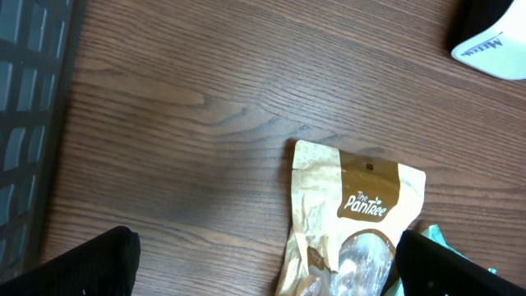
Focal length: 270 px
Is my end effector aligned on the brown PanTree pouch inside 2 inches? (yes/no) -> no
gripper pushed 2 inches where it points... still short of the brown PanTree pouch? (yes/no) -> yes
